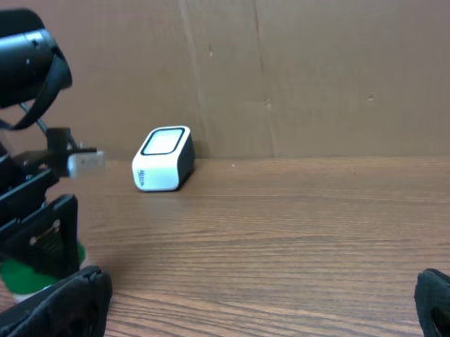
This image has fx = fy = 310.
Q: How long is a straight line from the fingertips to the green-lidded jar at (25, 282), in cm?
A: 27.8 cm.
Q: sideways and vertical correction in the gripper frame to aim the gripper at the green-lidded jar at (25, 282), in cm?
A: 21.2 cm left; 12.8 cm down.
